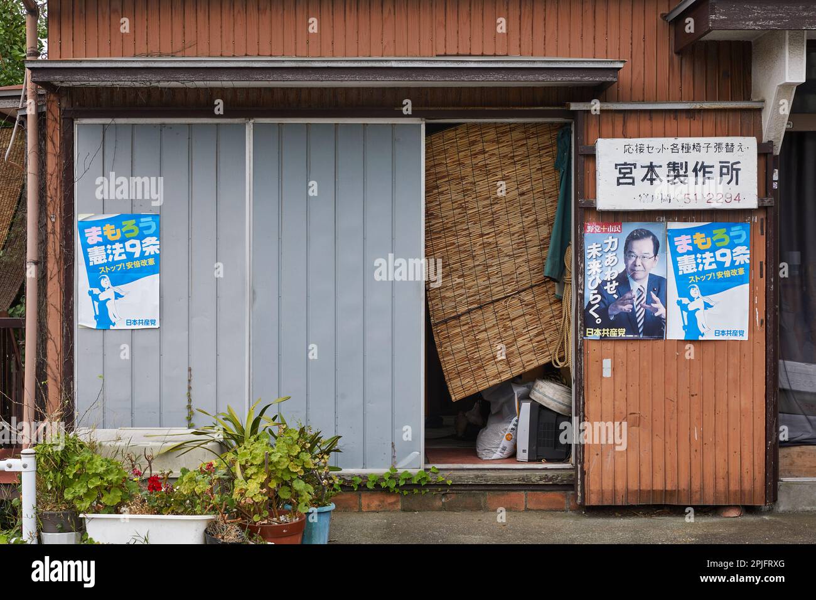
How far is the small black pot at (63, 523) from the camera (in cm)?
525.4
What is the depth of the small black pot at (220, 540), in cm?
509.8
